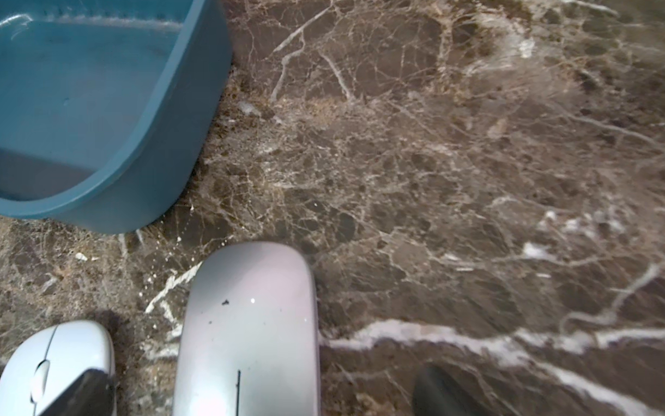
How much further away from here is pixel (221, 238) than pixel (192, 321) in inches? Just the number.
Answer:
1.3
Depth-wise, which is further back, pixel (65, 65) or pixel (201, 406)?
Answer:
pixel (65, 65)
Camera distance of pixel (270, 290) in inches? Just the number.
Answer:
6.0
